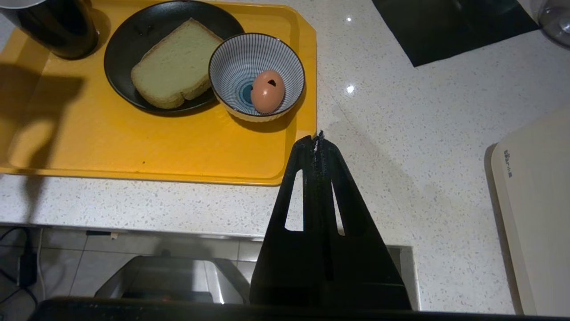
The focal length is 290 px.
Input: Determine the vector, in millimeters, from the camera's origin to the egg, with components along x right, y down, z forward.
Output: (-21, -84, 344)
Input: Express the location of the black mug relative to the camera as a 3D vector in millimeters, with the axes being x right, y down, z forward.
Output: (-289, -175, 359)
